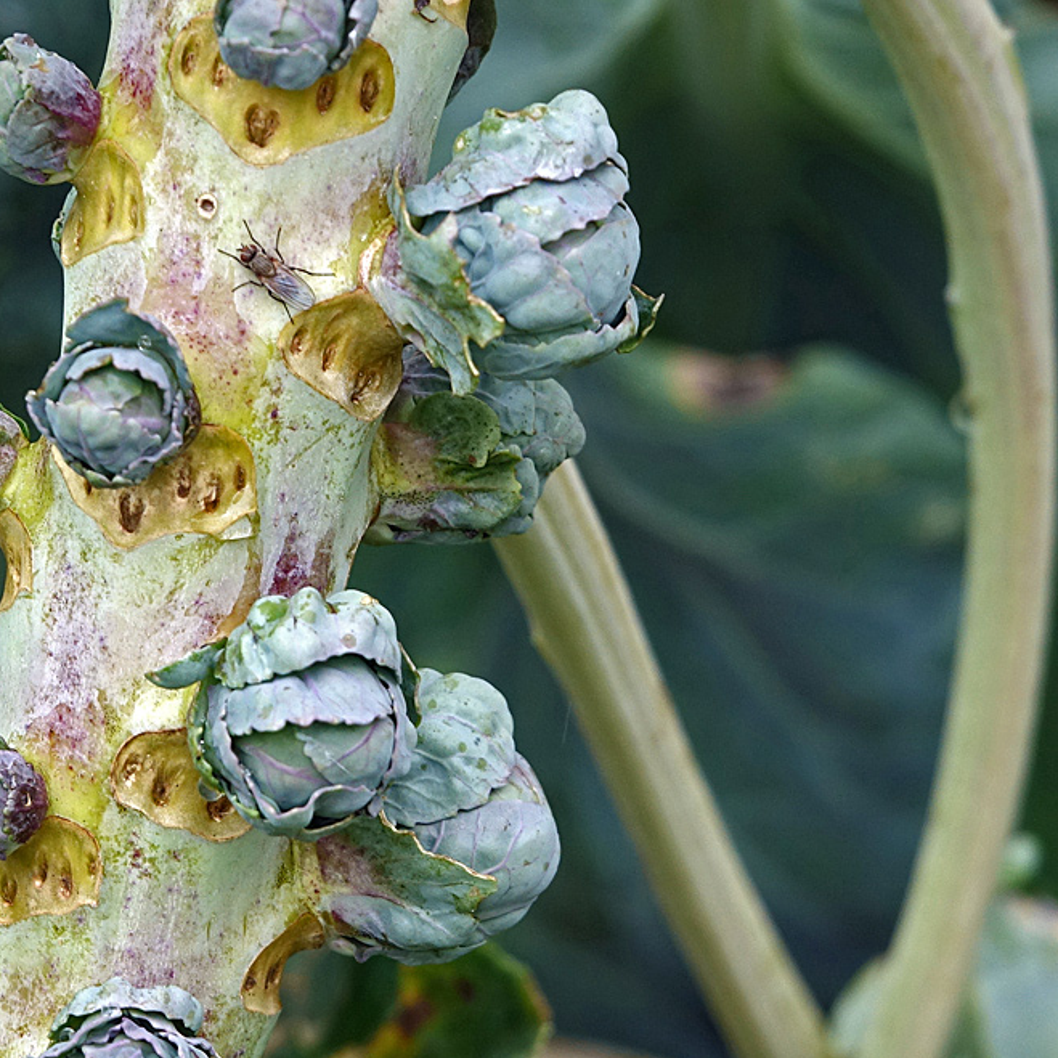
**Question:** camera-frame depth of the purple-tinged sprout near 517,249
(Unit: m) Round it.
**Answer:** 0.29

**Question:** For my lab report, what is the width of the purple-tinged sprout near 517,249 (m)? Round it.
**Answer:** 0.03

